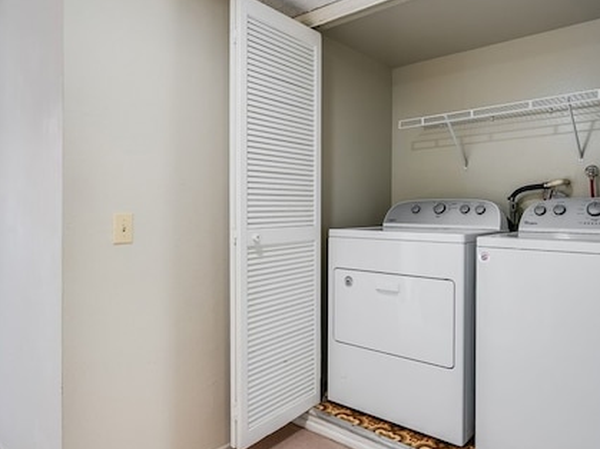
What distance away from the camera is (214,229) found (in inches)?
78.3

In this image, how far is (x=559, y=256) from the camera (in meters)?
1.46

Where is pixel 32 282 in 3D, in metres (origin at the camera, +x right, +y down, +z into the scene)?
(-1.05, 0.22, 1.81)

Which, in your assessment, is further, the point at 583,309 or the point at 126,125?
the point at 126,125

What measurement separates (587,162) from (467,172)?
68 cm

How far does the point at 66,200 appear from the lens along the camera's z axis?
61.5 inches

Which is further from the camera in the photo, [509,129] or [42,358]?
[509,129]

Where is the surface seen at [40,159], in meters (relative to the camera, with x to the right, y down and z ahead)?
(-0.98, -0.25, 1.72)

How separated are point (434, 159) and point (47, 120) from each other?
6.95 ft

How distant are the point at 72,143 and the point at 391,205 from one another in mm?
2023

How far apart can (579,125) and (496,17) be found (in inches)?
29.0

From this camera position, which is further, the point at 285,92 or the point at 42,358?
the point at 285,92

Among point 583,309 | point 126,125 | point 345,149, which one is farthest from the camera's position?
point 345,149

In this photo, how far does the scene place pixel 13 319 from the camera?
202 cm

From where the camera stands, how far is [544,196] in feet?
7.20

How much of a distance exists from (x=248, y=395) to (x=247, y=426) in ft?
0.43

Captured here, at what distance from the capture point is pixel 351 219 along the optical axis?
8.73ft

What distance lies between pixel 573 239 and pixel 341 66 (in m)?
1.71

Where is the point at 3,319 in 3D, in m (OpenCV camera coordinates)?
(-1.36, 0.44, 2.15)

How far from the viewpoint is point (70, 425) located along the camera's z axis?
63.1 inches

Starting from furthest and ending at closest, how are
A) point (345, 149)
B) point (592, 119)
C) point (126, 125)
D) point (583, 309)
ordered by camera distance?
point (345, 149) → point (592, 119) → point (126, 125) → point (583, 309)

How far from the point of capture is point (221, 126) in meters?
1.99

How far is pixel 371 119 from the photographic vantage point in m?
2.77
